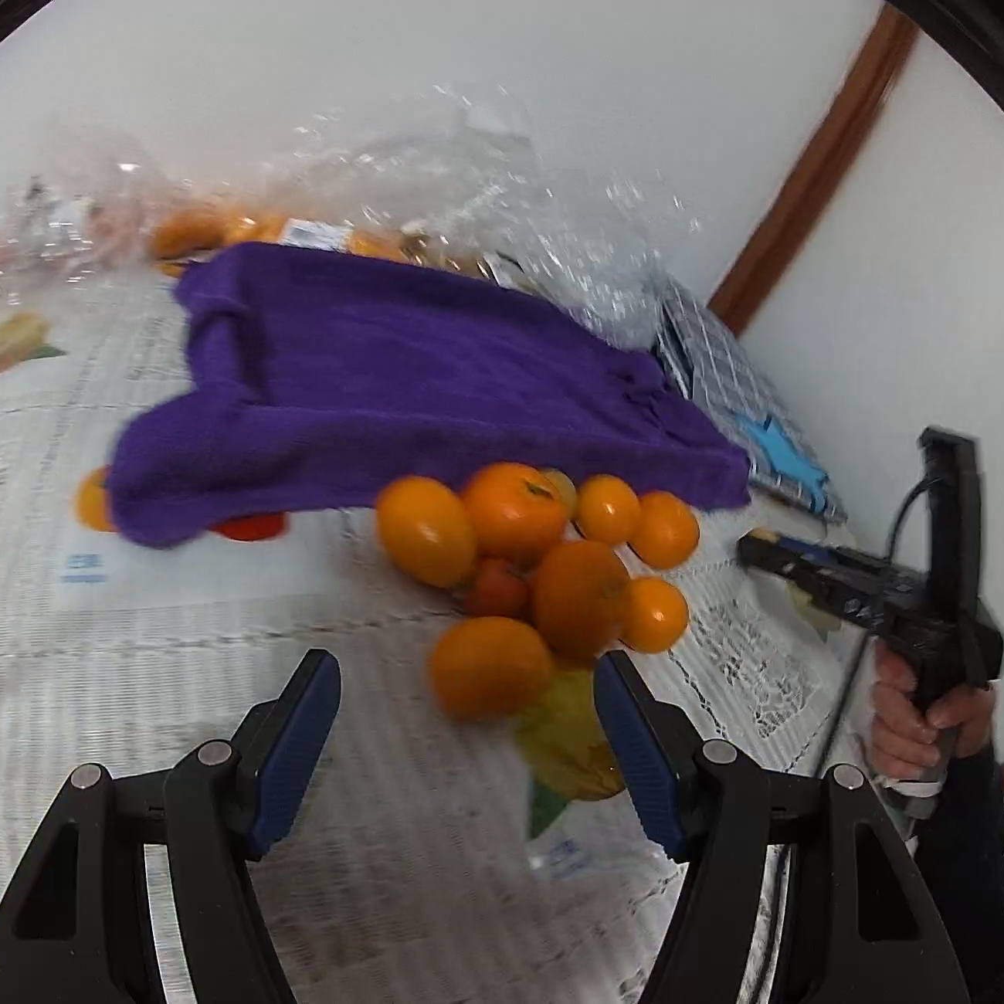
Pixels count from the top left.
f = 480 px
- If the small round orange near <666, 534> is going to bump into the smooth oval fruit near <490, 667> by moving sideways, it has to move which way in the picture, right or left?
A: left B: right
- A: left
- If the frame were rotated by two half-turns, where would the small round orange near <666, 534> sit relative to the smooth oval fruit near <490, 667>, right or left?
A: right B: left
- A: right
